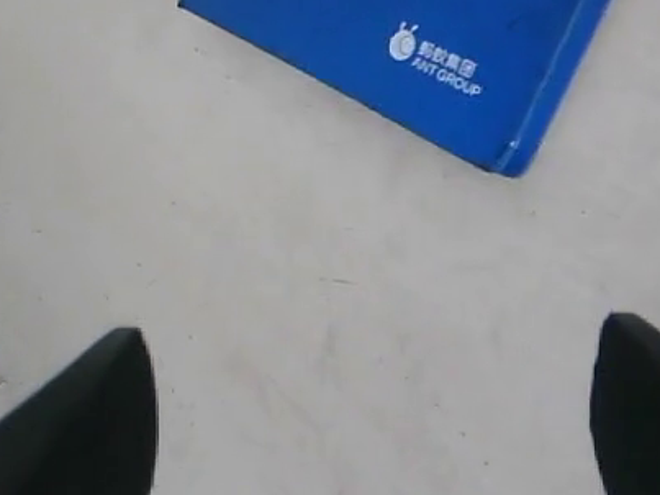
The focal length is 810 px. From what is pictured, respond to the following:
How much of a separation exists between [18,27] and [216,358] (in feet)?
0.741

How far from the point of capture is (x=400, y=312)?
254 mm

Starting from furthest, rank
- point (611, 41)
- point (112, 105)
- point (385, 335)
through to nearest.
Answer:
point (112, 105), point (385, 335), point (611, 41)

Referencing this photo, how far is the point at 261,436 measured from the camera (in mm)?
292

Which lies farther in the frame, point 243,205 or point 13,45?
point 13,45

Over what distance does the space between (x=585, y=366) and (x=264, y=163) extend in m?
0.208

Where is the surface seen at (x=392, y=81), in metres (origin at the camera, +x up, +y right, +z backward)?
(0.050, 0.019, -0.238)

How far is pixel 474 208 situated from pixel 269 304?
0.089 meters

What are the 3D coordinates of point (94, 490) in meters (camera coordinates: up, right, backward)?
(-0.026, -0.025, -0.091)

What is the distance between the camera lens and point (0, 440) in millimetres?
88

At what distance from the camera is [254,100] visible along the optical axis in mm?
302

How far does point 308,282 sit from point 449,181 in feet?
0.213

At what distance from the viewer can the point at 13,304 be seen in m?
0.406

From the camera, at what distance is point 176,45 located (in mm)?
336

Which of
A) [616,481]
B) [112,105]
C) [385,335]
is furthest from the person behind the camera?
[112,105]

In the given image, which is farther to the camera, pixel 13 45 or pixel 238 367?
pixel 13 45

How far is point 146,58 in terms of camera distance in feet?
1.142

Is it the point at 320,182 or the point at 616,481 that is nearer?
the point at 616,481

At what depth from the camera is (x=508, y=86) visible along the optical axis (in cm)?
21.4

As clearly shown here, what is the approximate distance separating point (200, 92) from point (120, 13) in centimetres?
7.3

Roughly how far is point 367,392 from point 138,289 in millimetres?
125

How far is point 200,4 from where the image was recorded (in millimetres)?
295

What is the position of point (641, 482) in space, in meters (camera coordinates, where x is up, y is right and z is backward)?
(-0.025, 0.033, -0.088)
